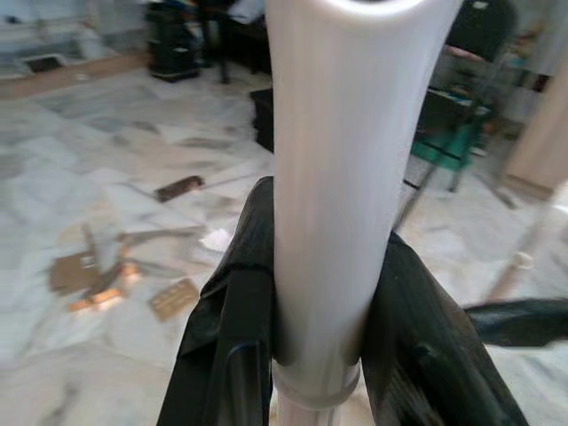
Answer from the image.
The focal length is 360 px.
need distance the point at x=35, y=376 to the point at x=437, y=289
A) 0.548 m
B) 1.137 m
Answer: B) 1.137 m
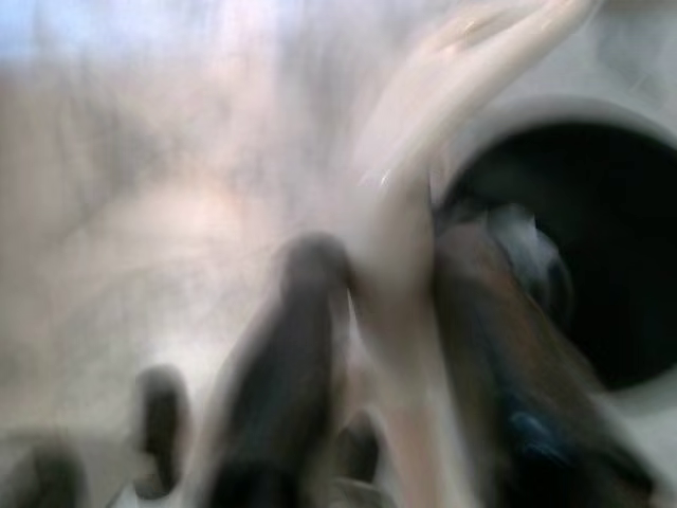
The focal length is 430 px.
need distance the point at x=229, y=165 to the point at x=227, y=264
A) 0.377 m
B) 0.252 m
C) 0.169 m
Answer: C) 0.169 m
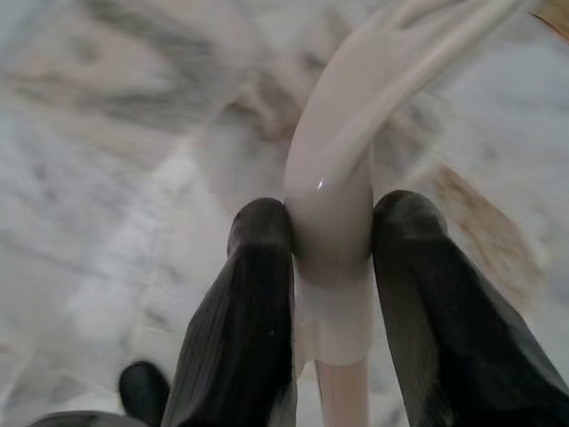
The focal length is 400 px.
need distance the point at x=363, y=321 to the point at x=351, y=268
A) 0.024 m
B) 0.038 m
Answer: A) 0.024 m
